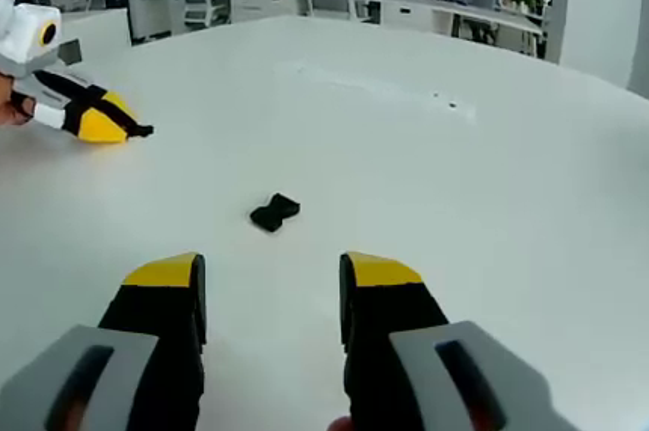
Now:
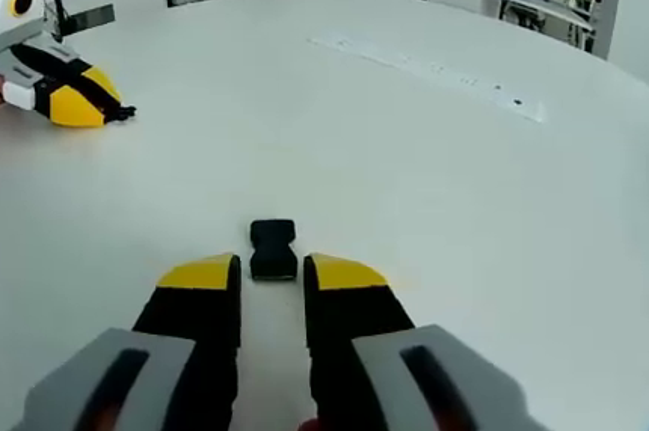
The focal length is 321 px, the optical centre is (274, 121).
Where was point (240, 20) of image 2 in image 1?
[214, 53]
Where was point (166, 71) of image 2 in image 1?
[163, 100]
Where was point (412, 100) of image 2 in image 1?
[369, 110]
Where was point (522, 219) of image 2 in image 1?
[460, 183]
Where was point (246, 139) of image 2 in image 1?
[245, 146]
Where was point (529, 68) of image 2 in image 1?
[470, 76]
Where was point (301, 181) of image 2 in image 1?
[292, 171]
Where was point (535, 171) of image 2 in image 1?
[470, 152]
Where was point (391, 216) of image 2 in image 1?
[360, 187]
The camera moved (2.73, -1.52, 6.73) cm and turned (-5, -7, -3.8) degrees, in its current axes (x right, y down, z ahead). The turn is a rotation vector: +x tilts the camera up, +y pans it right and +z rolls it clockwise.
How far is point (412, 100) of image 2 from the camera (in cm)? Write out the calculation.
In image 1: (369, 110)
Lens distortion: too large to triangulate
Depth by eye ~ 26.3 cm
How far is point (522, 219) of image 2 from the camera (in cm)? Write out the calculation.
In image 1: (460, 183)
Lens distortion: too large to triangulate
Depth by eye ~ 13.8 cm
